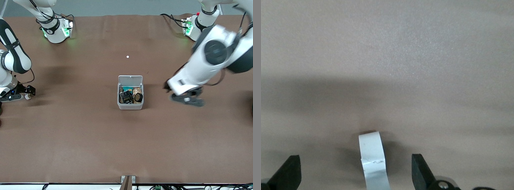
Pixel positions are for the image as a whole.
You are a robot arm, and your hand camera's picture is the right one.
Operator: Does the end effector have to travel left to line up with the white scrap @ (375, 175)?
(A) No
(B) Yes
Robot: A
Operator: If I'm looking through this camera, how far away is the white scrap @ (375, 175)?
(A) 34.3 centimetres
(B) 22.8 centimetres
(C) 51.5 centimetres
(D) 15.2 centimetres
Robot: D
